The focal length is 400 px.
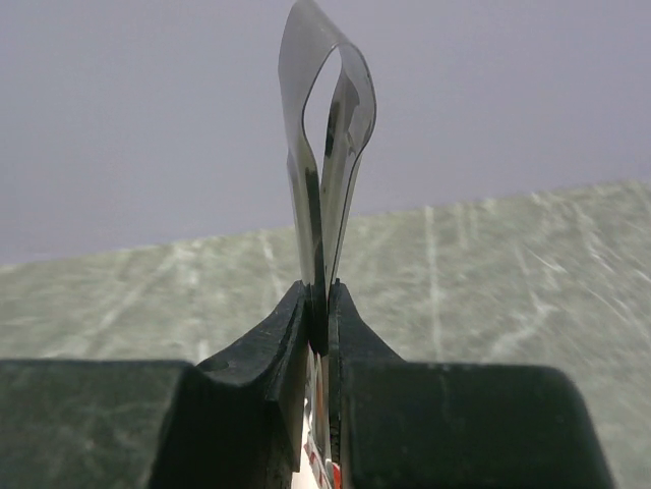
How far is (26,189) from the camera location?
484mm

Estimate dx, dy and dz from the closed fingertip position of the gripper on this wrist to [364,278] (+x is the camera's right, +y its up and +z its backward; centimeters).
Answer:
(4.5, -2.7, -34.9)

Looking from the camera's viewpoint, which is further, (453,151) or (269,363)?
(453,151)

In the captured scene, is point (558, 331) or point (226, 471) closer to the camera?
point (226, 471)

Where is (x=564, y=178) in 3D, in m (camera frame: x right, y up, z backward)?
(0.344, 0.094, -0.590)

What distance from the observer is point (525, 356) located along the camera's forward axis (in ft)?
1.371

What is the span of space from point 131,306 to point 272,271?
17.5 cm

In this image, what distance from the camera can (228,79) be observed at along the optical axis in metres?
0.422

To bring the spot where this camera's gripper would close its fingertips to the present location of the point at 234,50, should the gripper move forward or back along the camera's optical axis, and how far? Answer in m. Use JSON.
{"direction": "forward", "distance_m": 0.252}

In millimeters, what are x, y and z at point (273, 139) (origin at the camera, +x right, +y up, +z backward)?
(-72, 124, -481)

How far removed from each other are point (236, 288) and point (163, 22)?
0.295 m

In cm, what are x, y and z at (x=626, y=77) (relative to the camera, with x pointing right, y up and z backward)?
(35.8, 20.0, -48.3)

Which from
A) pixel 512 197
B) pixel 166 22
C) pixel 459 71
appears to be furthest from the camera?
pixel 512 197

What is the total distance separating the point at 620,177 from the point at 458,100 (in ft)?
1.067

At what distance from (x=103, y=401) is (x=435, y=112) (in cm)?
50.4

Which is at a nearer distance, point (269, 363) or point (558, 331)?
point (269, 363)

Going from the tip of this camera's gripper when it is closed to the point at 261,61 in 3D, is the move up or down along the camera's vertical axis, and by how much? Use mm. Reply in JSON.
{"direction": "up", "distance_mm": 206}

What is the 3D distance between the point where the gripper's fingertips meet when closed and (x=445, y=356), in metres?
0.317

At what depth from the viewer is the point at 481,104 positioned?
48.4cm

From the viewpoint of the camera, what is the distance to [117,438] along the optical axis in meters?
0.030

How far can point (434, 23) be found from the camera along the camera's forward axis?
1.338 ft

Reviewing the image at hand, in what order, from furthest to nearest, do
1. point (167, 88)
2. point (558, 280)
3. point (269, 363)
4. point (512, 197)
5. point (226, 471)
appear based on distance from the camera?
1. point (512, 197)
2. point (558, 280)
3. point (167, 88)
4. point (269, 363)
5. point (226, 471)

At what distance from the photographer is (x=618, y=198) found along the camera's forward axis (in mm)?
577

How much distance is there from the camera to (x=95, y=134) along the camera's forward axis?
446mm

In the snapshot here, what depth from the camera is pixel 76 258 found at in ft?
1.806

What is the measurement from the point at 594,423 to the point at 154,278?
20.17 inches

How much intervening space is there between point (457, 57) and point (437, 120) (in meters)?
0.077
